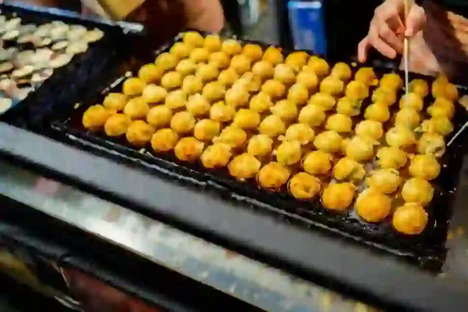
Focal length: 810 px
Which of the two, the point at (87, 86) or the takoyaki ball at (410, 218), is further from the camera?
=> point at (87, 86)
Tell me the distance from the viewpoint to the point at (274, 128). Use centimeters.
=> 113.7
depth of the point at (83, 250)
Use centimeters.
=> 107.1
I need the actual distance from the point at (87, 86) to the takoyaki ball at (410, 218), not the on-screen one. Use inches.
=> 22.0
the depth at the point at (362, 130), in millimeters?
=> 1121
